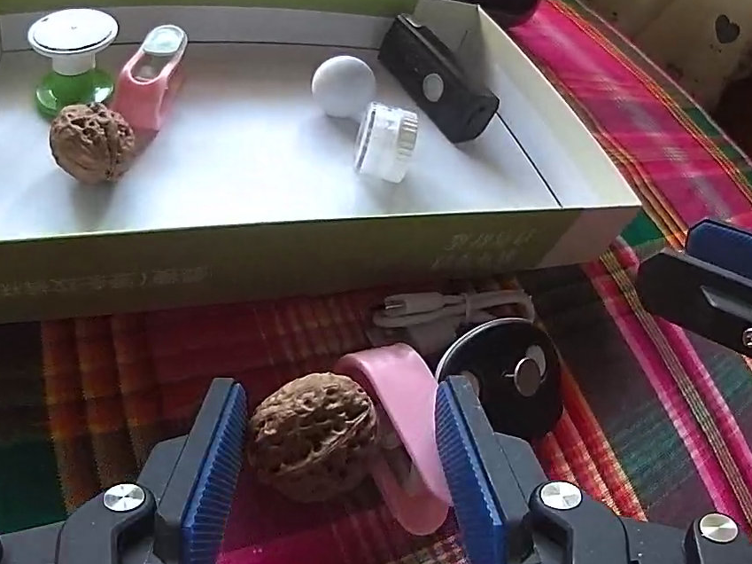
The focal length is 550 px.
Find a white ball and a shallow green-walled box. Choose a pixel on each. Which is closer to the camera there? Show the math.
White ball: at (343, 85), depth ≈ 21.2 cm
Shallow green-walled box: at (197, 261), depth ≈ 13.4 cm
Compare the depths: 13.4 < 21.2
Answer: shallow green-walled box
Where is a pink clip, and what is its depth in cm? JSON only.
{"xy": [153, 75], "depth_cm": 18.8}
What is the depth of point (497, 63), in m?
0.26
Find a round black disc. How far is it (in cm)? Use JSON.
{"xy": [503, 373], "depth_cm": 14.3}
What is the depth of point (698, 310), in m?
0.12
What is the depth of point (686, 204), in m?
0.27
